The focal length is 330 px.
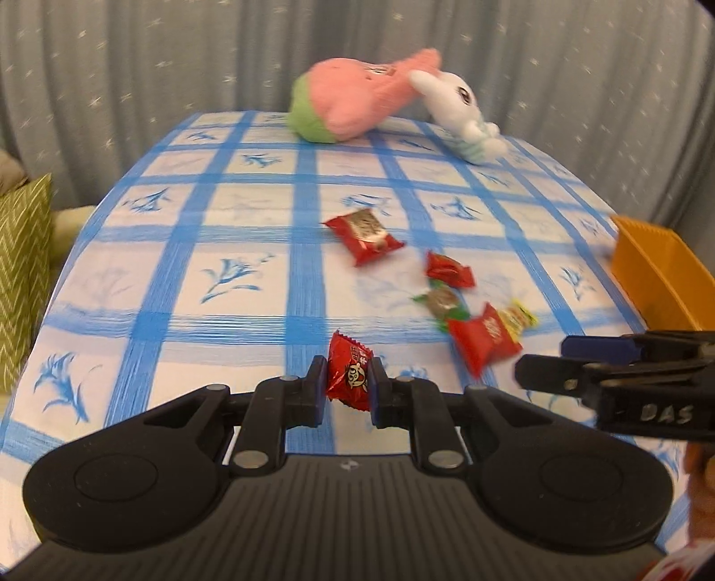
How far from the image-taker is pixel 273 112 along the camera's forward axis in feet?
1.922

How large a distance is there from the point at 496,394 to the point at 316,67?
49.2 cm

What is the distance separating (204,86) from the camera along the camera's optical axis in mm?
570

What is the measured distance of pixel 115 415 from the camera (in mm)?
157

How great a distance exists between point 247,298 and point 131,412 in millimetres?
119

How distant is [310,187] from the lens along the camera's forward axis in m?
0.367

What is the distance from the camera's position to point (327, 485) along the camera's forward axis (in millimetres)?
53

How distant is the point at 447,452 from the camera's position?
62mm

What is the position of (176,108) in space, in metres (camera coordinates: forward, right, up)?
(0.596, -0.381, 0.387)

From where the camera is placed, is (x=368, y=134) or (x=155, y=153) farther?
(x=368, y=134)

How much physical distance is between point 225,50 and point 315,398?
0.697m

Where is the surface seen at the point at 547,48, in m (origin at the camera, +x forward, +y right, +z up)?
(0.566, 0.494, 0.584)

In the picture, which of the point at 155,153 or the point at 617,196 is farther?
the point at 617,196

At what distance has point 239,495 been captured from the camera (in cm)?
4.9

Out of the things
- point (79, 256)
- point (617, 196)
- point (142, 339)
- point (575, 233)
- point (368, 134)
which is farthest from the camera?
point (617, 196)

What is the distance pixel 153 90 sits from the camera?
21.80 inches

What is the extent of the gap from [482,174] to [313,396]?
46.9cm

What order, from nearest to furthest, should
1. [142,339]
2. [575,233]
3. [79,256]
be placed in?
[142,339], [79,256], [575,233]

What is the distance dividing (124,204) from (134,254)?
101 mm

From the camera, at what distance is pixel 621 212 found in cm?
89.6

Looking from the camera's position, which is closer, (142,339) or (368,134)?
(142,339)

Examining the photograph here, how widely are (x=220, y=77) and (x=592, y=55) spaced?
917 mm

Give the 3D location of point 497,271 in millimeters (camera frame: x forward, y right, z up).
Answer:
(299, 143, 11)
